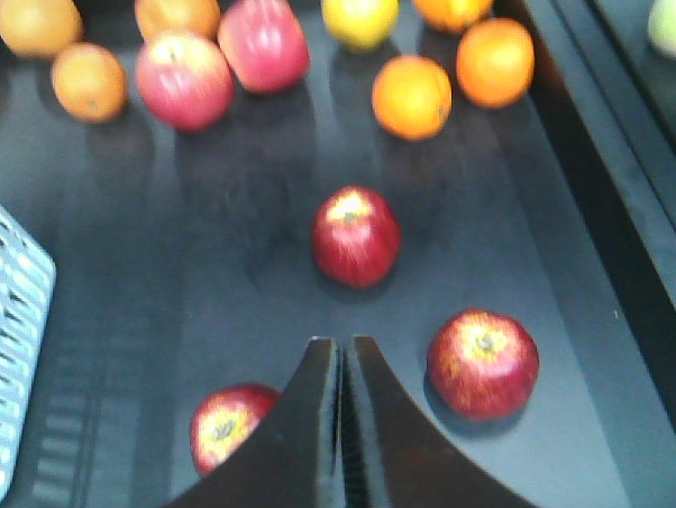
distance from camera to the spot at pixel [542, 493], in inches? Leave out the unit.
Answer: 15.0
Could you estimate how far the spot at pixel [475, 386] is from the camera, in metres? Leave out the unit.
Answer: 0.366
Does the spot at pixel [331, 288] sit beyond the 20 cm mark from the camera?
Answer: yes
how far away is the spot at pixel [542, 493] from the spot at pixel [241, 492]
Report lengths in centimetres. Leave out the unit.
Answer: 37.5
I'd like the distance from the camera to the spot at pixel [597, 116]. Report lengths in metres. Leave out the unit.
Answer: 0.452
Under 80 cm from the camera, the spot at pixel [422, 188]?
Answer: yes
